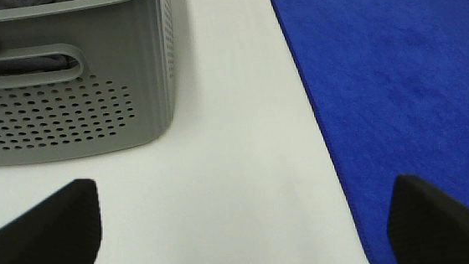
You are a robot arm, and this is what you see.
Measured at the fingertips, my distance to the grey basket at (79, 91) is 25.3 cm.
